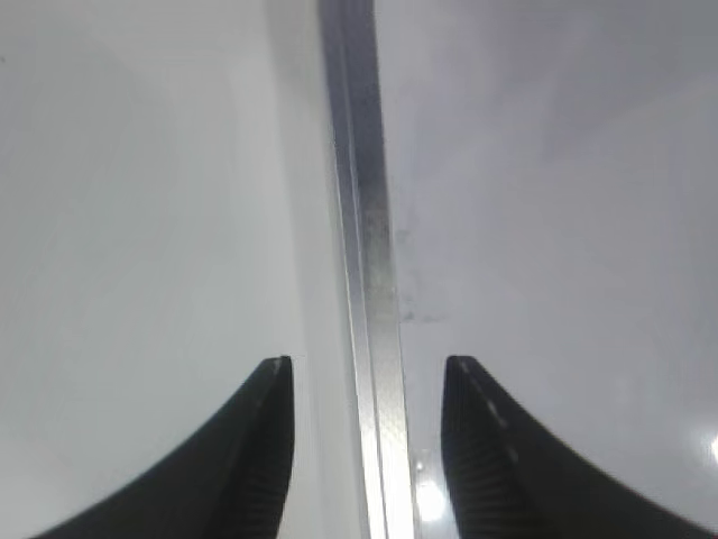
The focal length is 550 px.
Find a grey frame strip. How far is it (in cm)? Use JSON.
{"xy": [348, 19], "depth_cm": 17.9}
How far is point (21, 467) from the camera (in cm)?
19.8
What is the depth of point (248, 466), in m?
0.078
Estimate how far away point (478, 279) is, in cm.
19.5
